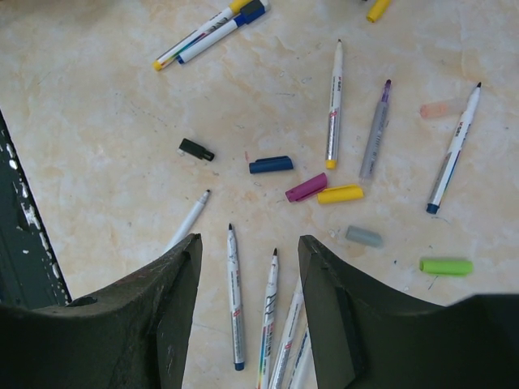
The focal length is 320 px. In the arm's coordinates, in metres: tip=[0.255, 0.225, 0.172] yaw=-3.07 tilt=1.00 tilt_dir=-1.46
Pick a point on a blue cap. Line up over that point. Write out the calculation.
Blue cap: at (274, 164)
Spot straight below the gripper: (264, 239)
Offset right in the image ≈ 0.010 m
Offset up in the image ≈ 0.071 m
Image right, in the arm's axes = (cos(yaw), sin(yaw)) = (cos(-3.07), sin(-3.07)) = (-0.997, -0.072)
Image up, in the arm's axes = (-sin(yaw), cos(yaw)) = (0.072, -0.997)
Move = offset right × image right + offset up × image up = 0.010 × (-0.997, -0.072) + 0.071 × (0.072, -0.997) = (-0.005, -0.072) m
Target = tip + move = (0.255, 0.225) + (-0.005, -0.072) = (0.250, 0.153) m
Length of the move = √((-0.005)² + (-0.072)²) = 0.072 m
Lined up to begin with (within 0.02 m)? 0.072 ≥ 0.02, so no
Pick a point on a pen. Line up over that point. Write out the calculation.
Pen: at (467, 117)
Spot straight below the gripper: (264, 239)
Offset right in the image ≈ 0.191 m
Offset up in the image ≈ 0.114 m
Image right, in the arm's axes = (cos(yaw), sin(yaw)) = (cos(-3.07), sin(-3.07)) = (-0.997, -0.072)
Image up, in the arm's axes = (-sin(yaw), cos(yaw)) = (0.072, -0.997)
Move = offset right × image right + offset up × image up = 0.191 × (-0.997, -0.072) + 0.114 × (0.072, -0.997) = (-0.182, -0.127) m
Target = tip + move = (0.255, 0.225) + (-0.182, -0.127) = (0.073, 0.098) m
Length of the move = √((-0.182)² + (-0.127)²) = 0.222 m
Lined up to begin with (within 0.02 m)? 0.222 ≥ 0.02, so no
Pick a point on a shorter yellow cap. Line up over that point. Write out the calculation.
Shorter yellow cap: at (349, 192)
Spot straight below the gripper: (264, 239)
Offset right in the image ≈ 0.079 m
Offset up in the image ≈ 0.043 m
Image right, in the arm's axes = (cos(yaw), sin(yaw)) = (cos(-3.07), sin(-3.07)) = (-0.997, -0.072)
Image up, in the arm's axes = (-sin(yaw), cos(yaw)) = (0.072, -0.997)
Move = offset right × image right + offset up × image up = 0.079 × (-0.997, -0.072) + 0.043 × (0.072, -0.997) = (-0.076, -0.049) m
Target = tip + move = (0.255, 0.225) + (-0.076, -0.049) = (0.179, 0.176) m
Length of the move = √((-0.076)² + (-0.049)²) = 0.090 m
Lined up to begin with (within 0.02 m)? 0.090 ≥ 0.02, so no
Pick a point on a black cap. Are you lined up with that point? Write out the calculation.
Black cap: at (188, 146)
Spot straight below the gripper: (264, 239)
Offset right in the image ≈ -0.074 m
Offset up in the image ≈ 0.091 m
Image right, in the arm's axes = (cos(yaw), sin(yaw)) = (cos(-3.07), sin(-3.07)) = (-0.997, -0.072)
Image up, in the arm's axes = (-sin(yaw), cos(yaw)) = (0.072, -0.997)
Move = offset right × image right + offset up × image up = -0.074 × (-0.997, -0.072) + 0.091 × (0.072, -0.997) = (0.080, -0.085) m
Target = tip + move = (0.255, 0.225) + (0.080, -0.085) = (0.335, 0.140) m
Length of the move = √(0.080² + (-0.085)²) = 0.117 m
Lined up (within 0.02 m)? 0.117 ≥ 0.02, so no
